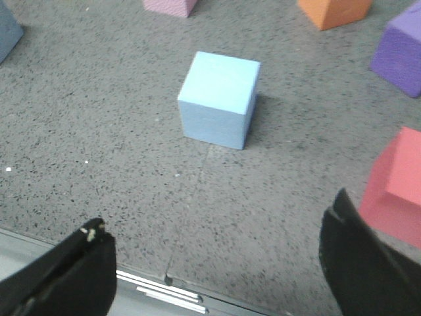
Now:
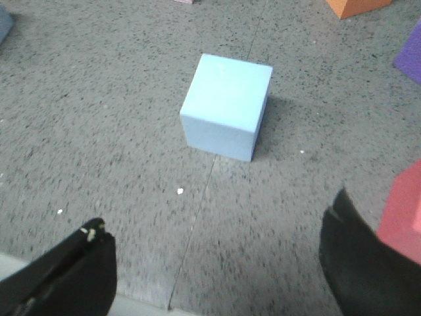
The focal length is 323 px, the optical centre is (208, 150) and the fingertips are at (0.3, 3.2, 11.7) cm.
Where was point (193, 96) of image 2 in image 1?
[189, 86]
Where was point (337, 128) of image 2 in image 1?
[321, 121]
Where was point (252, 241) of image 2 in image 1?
[244, 217]
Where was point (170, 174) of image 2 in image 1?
[168, 160]
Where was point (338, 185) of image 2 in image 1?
[322, 169]
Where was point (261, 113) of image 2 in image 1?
[251, 102]
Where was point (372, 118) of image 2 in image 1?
[352, 113]
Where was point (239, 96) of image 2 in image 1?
[230, 85]
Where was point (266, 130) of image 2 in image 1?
[256, 122]
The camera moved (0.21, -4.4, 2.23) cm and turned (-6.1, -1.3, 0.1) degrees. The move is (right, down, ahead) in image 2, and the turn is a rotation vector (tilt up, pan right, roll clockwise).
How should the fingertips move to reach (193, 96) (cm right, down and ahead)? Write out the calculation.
Match in image 1: (189, 86)
Lens distortion: small
Without the rotation = (189, 86) rotated by (6.1, 1.3, -0.1) degrees = (196, 49)
Parallax in y = 49 - 96 = -47 px
Pixels from centre = 49 - 150 = -101 px
Depth = (focal length * move down - pixels from centre * move ahead) / parallax = (323 * (-4.4) - (-101) * 2.23) / (-47) = (-1421.2 - (-225.23)) / (-47) = -1195.97 / (-47) = 25.4 cm
Right of the camera = (x - centre x) * depth / focal length = (193 - 208) * 25.4 / 323 = -1.2 cm
Down from the camera = (y - centre y) * depth / focal length = (96 - 150) * 25.4 / 323 = -4.2 cm
From the fingertips = (right, down, depth) - fingertips = (-1.2, -4.2, 25.4) - (0.3, 3.2, 11.7) = (-1.5, -7.4, 13.7) cm
Would closing now pinch that exact spot? no
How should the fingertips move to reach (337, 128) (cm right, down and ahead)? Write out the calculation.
Match in image 1: (321, 121)
Lens distortion: small
Without the rotation = (321, 121) rotated by (6.1, 1.3, -0.1) degrees = (331, 85)
Parallax in y = 85 - 128 = -43 px
Pixels from centre = 85 - 150 = -65 px
Depth = (focal length * move down - pixels from centre * move ahead) / parallax = (323 * (-4.4) - (-65) * 2.23) / (-43) = (-1421.2 - (-144.95)) / (-43) = -1276.25 / (-43) = 29.7 cm
Right of the camera = (x - centre x) * depth / focal length = (337 - 208) * 29.7 / 323 = 11.9 cm
Down from the camera = (y - centre y) * depth / focal length = (128 - 150) * 29.7 / 323 = -2.0 cm
From the fingertips = (right, down, depth) - fingertips = (11.9, -2.0, 29.7) - (0.3, 3.2, 11.7) = (11.6, -5.2, 18.0) cm
Would closing now pinch that exact spot? no
